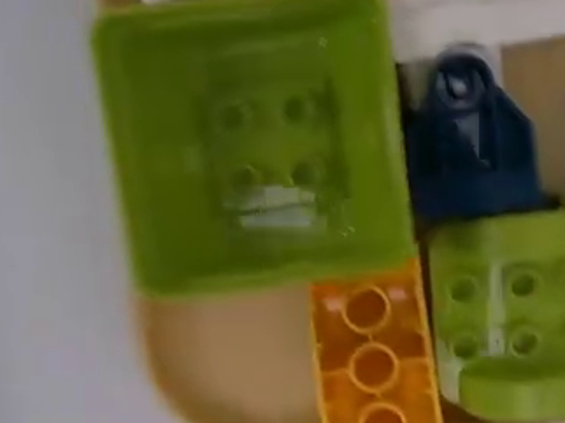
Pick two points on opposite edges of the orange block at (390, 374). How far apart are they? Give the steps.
True size ≈ 3.1 cm
Edge pixels: (318, 384), (435, 368)
Apparent size = √((435 - 318)² + (384 - 368)²) = 118 px
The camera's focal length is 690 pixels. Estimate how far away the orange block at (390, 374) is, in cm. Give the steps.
Depth = focal length · true size / apparent size = 690 · 3.1 / 118 = 18.1 cm
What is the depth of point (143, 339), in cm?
20.3
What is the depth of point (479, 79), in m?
0.16
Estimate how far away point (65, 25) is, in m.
0.19
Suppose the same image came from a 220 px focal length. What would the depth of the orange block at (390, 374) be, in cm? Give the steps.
Depth = focal length · true size / apparent size = 220 · 3.1 / 118 = 5.8 cm
